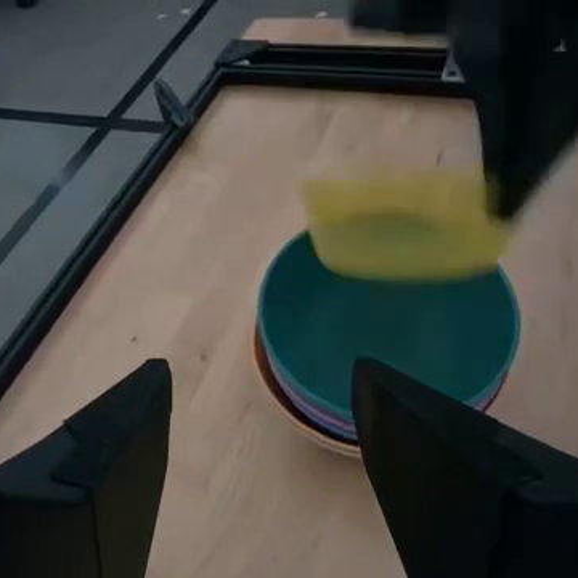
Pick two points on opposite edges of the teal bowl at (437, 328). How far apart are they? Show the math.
True span ≈ 14.6 cm
Edge pixels: (259, 315), (510, 360)
Apparent span = √((510 − 259)² + (360 − 315)²) = 255 px
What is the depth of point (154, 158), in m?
0.623
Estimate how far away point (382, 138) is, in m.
0.585
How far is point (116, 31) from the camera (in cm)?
261.0
